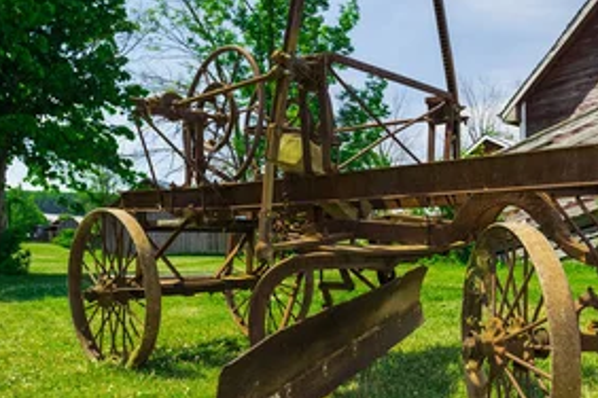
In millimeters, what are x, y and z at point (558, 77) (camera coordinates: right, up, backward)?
(6404, 2992, -13970)

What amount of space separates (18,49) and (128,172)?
14.4 ft

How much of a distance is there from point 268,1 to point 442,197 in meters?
21.2

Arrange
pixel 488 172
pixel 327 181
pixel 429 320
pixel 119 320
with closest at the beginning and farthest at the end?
pixel 488 172, pixel 327 181, pixel 119 320, pixel 429 320

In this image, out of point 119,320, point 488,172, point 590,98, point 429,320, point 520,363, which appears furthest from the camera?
point 590,98

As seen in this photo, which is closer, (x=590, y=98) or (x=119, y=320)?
(x=119, y=320)

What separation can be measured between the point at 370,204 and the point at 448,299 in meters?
5.21

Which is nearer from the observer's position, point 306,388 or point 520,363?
point 520,363

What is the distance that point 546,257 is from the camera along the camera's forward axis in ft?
9.03

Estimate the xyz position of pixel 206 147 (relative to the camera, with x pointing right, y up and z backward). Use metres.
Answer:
(-0.90, 0.51, -6.43)

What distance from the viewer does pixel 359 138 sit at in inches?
1001

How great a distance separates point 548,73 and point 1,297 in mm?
12950

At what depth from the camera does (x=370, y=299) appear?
465 cm

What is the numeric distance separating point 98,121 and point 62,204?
5.07m

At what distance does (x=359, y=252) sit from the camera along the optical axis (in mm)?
4504

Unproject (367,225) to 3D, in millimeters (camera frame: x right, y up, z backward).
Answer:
(597, -230, -4915)

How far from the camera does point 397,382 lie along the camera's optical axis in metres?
4.75

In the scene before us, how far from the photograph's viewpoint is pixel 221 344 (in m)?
6.81

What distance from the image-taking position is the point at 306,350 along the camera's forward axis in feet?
13.7

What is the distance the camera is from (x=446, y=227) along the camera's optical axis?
424 centimetres

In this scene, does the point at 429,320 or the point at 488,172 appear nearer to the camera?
the point at 488,172

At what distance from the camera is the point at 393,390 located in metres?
4.51

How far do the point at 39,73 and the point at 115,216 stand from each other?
491 inches
